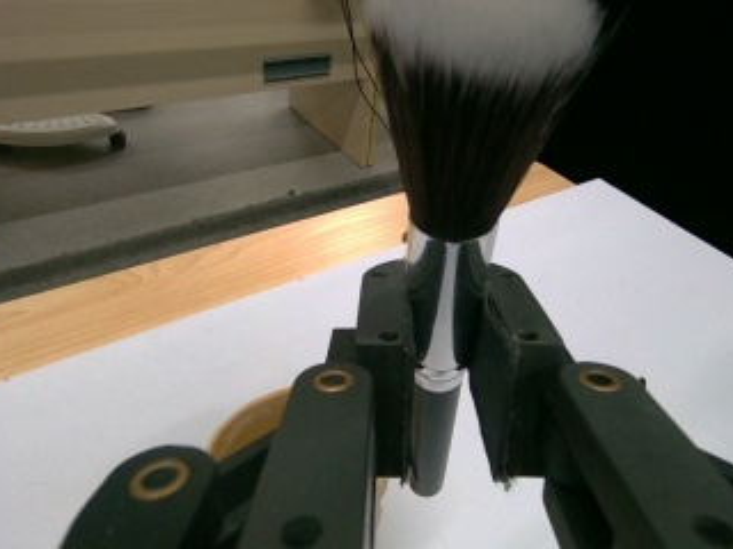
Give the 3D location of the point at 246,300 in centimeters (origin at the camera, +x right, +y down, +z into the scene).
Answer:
(-9.0, 2.0, 37.8)

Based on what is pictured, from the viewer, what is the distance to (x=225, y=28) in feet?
4.157

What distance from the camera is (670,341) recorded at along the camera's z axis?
1.262 ft

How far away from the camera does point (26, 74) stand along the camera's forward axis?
111.5cm

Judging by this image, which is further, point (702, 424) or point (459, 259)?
point (702, 424)

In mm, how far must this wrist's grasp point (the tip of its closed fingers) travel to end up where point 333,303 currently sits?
276

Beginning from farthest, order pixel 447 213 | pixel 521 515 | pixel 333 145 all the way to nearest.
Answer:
pixel 333 145 > pixel 521 515 > pixel 447 213

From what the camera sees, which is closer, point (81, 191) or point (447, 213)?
point (447, 213)

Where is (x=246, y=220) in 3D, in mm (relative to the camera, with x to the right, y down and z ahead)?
(-355, -160, 1494)

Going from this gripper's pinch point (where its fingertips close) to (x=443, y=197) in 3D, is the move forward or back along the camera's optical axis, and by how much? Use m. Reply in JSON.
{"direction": "back", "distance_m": 0.042}

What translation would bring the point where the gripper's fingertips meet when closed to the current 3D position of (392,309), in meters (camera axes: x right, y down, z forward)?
(-0.010, -0.001, -0.027)

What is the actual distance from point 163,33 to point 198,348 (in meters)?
1.130

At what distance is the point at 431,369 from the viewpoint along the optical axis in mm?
96

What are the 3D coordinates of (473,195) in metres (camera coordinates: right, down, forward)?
(0.015, -0.011, 0.070)

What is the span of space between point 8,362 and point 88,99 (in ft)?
3.540

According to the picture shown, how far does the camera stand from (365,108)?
1670 millimetres

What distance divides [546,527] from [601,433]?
25.2cm

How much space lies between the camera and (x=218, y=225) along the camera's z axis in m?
1.469

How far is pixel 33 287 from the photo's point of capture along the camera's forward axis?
4.023 ft

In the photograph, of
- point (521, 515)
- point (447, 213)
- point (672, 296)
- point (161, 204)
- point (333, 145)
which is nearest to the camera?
point (447, 213)

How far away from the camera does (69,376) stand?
1.036 feet

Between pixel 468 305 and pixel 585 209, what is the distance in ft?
1.640

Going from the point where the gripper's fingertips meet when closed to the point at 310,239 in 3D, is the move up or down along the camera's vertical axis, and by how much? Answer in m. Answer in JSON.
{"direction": "up", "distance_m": 0.041}

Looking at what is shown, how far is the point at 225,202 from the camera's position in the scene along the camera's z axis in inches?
61.28

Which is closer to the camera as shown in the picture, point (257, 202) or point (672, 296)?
point (672, 296)

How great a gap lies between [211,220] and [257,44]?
50.6 centimetres

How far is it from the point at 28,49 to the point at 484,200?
1345mm
